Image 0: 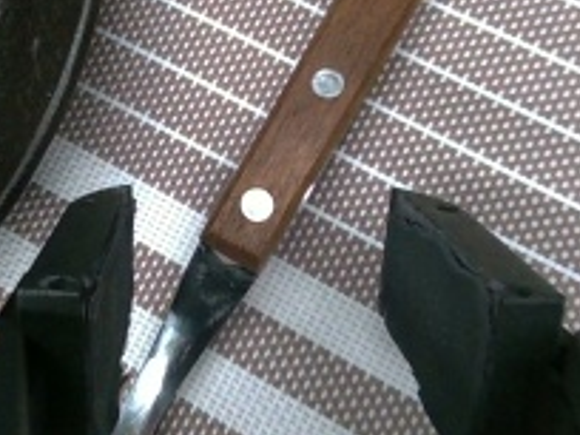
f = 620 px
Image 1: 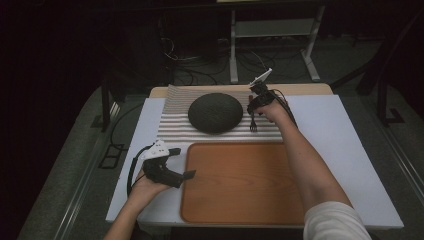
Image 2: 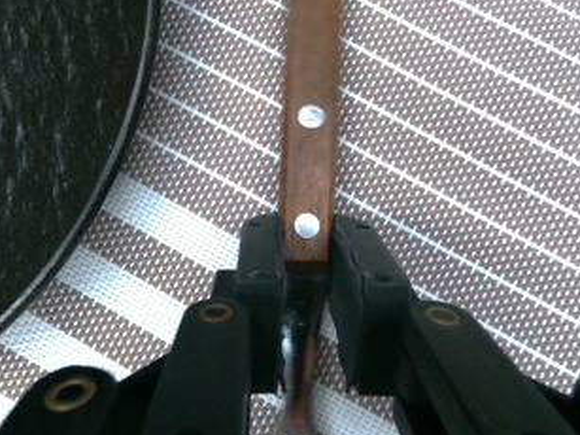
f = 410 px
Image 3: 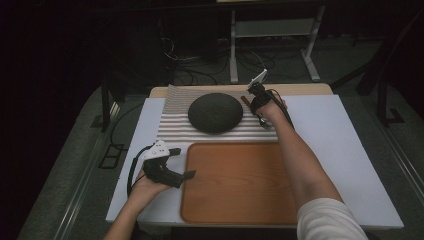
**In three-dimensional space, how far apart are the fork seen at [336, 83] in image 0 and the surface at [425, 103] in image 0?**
22 millimeters

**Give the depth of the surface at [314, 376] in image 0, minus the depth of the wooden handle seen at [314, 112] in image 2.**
39 millimeters

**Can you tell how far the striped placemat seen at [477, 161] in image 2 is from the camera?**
117 millimeters

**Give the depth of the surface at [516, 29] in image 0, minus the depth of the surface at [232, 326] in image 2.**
73 millimeters

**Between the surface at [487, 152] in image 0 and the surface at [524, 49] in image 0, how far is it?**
24 millimeters

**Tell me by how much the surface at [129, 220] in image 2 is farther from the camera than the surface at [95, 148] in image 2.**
22 millimeters

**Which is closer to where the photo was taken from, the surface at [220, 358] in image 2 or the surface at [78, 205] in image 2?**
the surface at [220, 358] in image 2

